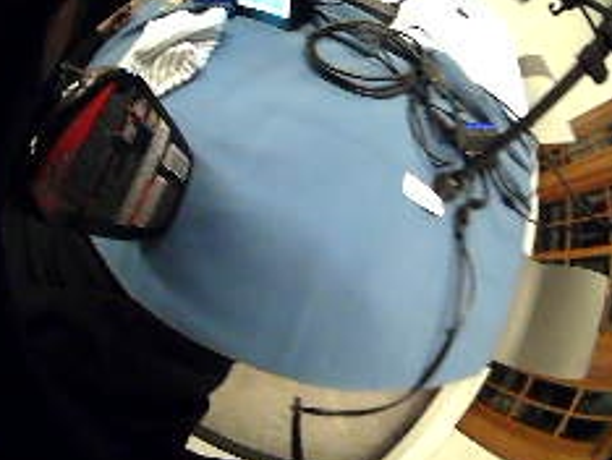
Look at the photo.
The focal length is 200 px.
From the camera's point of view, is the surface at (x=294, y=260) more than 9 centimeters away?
Yes.
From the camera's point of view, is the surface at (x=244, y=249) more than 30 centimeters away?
No.
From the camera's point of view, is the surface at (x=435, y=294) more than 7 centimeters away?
Yes.
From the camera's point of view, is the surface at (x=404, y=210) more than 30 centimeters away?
No.
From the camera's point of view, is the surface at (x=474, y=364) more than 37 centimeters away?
No.
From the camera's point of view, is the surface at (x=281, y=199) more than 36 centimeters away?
No.
